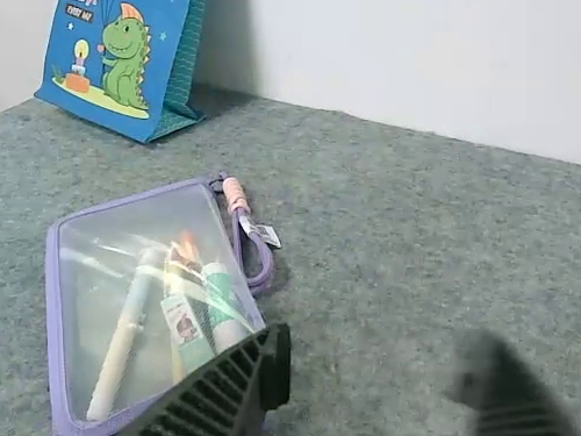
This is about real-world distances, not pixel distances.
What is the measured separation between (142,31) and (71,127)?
0.449 ft

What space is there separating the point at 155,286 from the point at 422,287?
18.8cm

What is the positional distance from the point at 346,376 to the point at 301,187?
203 mm

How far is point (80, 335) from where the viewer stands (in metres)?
0.351

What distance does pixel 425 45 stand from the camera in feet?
1.576

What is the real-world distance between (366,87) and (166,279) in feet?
0.954

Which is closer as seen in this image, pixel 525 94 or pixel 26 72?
pixel 525 94

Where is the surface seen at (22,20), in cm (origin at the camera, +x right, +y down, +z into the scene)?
(-38.6, -28.5, 80.4)

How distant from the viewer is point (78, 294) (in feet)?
1.254

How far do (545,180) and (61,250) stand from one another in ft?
1.315

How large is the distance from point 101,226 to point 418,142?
0.298m

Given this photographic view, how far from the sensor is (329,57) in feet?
1.789

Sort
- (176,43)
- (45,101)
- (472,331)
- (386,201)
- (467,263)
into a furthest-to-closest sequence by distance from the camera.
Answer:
1. (45,101)
2. (176,43)
3. (386,201)
4. (467,263)
5. (472,331)

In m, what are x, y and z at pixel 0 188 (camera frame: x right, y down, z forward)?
(-0.266, -0.026, 0.510)

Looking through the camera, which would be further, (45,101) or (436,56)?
(45,101)

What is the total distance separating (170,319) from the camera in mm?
343

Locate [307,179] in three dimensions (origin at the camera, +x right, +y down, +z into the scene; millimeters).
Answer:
(15, -35, 474)

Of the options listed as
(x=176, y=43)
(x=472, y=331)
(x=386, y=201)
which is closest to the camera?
(x=472, y=331)

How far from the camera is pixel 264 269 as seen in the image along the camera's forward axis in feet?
1.219

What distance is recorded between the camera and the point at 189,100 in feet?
2.072

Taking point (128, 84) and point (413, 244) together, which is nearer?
point (413, 244)

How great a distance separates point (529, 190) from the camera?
428 mm

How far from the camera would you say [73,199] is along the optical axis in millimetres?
485
